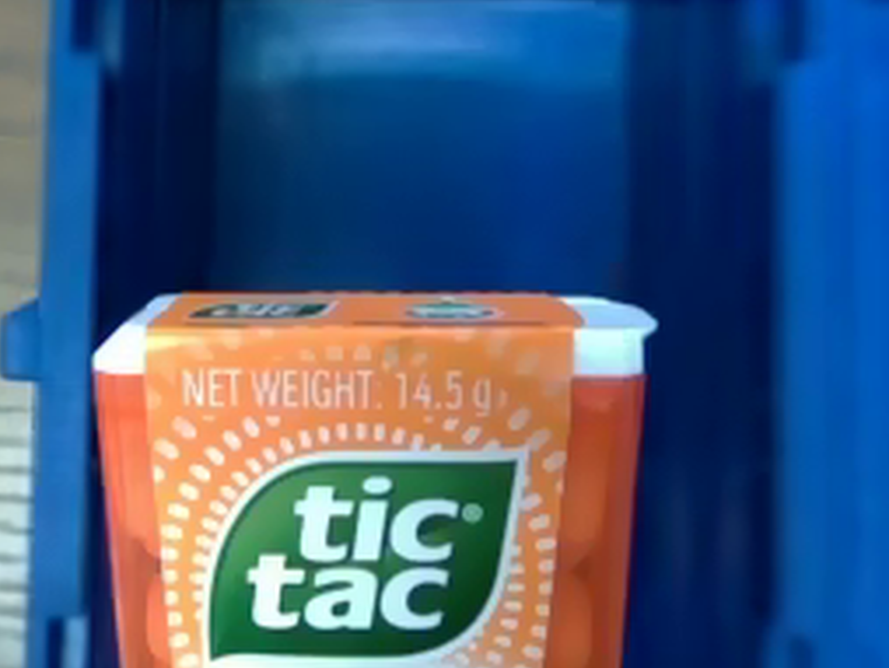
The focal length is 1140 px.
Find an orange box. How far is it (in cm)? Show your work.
Pixel: (365, 442)
Endpoints: (120, 627), (621, 627)
Size in the image = 621 - 120 = 501 px
Real size ~ 3.6 cm
Distance = focal length * real size / size in the image = 1140 * 3.6 / 501 = 8.2 cm
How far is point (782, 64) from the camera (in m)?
0.143
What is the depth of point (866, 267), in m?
0.138
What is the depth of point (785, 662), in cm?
13.8
